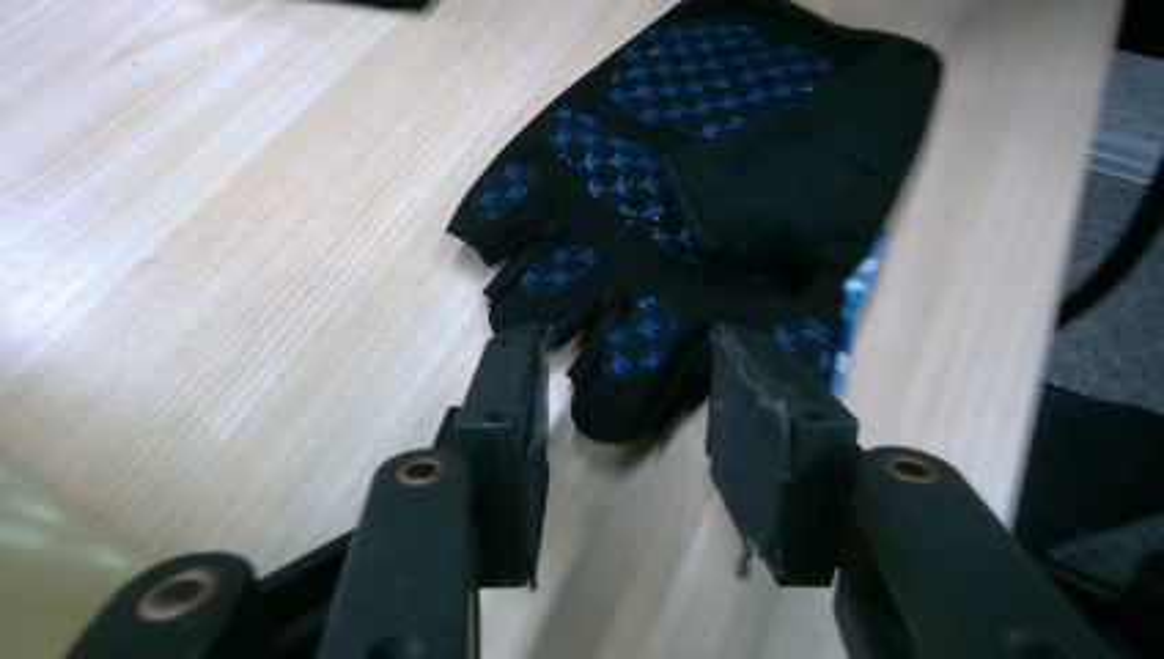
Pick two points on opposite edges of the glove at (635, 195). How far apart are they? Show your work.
Physical span ≈ 8.0 cm
Endpoints: (506, 146), (845, 275)
Span in the image = √((845 − 506)² + (275 − 146)²) = 363 px
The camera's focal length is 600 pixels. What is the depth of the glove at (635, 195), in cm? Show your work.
Depth = focal length × physical span / span in the image = 600 × 8.0 / 363 = 13.2 cm
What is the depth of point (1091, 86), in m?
0.16
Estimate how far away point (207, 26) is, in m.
0.19
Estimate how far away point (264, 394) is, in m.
0.13
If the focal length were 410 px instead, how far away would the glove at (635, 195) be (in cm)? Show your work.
Depth = focal length × physical span / span in the image = 410 × 8.0 / 363 = 9.0 cm
